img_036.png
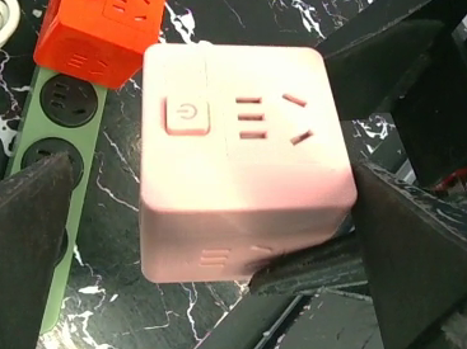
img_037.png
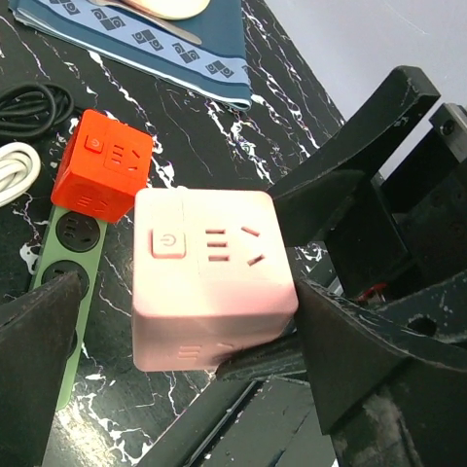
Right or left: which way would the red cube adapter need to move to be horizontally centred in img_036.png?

right

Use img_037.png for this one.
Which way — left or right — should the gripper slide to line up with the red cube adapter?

left

